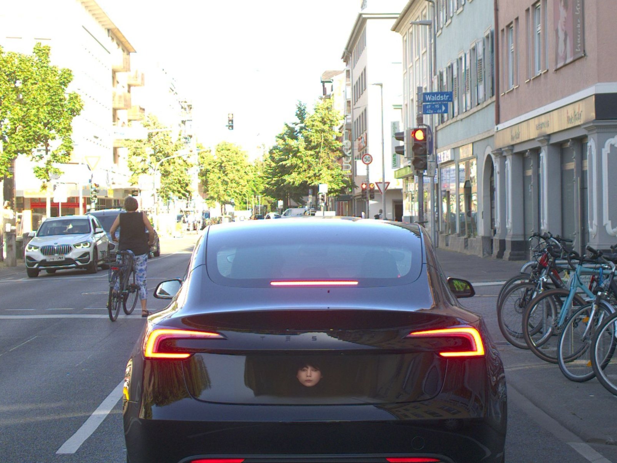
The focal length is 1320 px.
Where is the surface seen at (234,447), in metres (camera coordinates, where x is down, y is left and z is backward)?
(0.92, 0.32, -5.71)

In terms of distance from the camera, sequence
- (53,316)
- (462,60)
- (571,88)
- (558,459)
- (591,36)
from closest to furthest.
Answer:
(558,459)
(53,316)
(591,36)
(571,88)
(462,60)

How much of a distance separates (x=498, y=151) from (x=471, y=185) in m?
6.77

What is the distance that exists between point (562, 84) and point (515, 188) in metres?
7.26

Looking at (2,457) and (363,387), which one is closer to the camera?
(363,387)

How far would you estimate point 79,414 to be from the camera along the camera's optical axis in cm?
999

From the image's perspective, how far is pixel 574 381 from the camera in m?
11.4

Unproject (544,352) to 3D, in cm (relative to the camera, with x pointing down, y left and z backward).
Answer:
(113, -221, -1236)

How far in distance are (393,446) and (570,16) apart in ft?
86.0

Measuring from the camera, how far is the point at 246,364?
226 inches

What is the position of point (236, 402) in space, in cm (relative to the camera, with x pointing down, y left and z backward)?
(74, 31, -576)

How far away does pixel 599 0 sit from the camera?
28.1 metres

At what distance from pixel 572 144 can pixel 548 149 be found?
285cm

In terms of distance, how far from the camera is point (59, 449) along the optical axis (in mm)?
8444

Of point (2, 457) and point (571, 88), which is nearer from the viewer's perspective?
point (2, 457)

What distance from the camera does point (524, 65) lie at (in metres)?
38.0

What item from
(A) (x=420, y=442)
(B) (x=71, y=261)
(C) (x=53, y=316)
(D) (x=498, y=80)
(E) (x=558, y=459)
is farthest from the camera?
(D) (x=498, y=80)

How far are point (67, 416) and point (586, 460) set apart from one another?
3913 mm

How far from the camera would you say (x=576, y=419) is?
9524 millimetres

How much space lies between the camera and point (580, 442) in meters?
8.73

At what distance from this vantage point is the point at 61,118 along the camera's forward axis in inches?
2054

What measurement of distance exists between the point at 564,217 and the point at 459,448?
89.6 feet

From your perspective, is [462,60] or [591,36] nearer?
[591,36]
